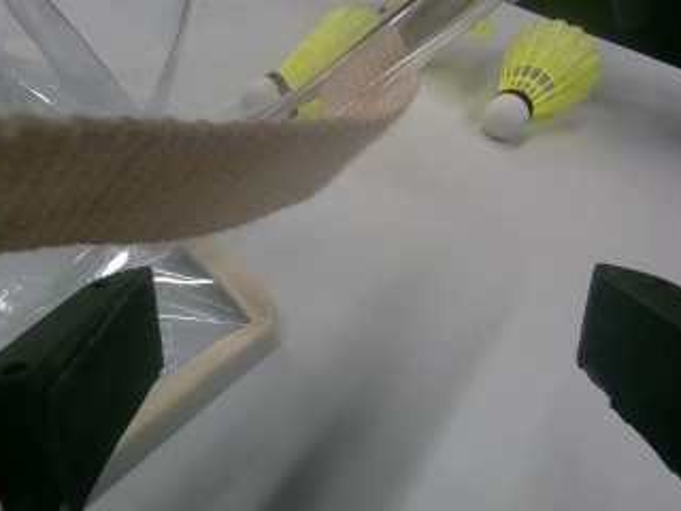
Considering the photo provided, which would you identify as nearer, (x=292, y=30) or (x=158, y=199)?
(x=158, y=199)

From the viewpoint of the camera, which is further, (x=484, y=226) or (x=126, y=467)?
(x=484, y=226)

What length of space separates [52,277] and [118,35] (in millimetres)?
217

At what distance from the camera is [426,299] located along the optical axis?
0.19 metres

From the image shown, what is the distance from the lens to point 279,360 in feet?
0.51

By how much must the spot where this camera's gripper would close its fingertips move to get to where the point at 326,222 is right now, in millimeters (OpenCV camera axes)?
(-12, -23, 97)

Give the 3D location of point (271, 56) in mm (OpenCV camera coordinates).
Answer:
(-49, -139, 321)

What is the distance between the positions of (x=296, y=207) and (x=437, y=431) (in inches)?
4.43

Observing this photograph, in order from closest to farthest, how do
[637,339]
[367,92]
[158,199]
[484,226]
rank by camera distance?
[158,199], [637,339], [367,92], [484,226]

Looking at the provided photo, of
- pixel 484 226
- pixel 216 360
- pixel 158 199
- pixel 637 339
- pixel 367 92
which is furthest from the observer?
pixel 484 226

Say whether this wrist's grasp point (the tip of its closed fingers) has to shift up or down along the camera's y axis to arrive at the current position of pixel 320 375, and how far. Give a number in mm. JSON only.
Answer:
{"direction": "down", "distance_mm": 33}

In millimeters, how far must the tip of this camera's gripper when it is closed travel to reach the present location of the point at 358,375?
57

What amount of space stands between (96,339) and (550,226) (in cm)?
23.2

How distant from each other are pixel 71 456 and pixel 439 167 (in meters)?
0.23

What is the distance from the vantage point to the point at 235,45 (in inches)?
12.68

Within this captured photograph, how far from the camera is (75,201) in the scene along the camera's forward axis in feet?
0.14

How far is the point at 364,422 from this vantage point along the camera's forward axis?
14.8 centimetres

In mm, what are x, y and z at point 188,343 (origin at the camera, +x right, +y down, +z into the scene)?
(-50, 29, 149)

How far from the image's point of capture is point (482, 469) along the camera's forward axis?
14.6cm

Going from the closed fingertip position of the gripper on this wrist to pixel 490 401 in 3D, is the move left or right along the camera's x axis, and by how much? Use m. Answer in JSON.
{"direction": "right", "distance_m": 0.047}

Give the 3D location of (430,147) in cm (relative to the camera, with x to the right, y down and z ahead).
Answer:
(5.3, -6.3, 27.4)

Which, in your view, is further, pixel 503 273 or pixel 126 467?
pixel 503 273

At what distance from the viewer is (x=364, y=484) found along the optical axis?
135 mm

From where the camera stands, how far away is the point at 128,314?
7.4cm

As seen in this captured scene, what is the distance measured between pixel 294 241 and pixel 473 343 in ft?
0.27

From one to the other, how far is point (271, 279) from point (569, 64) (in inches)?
9.57

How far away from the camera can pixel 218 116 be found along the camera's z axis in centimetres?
25.6
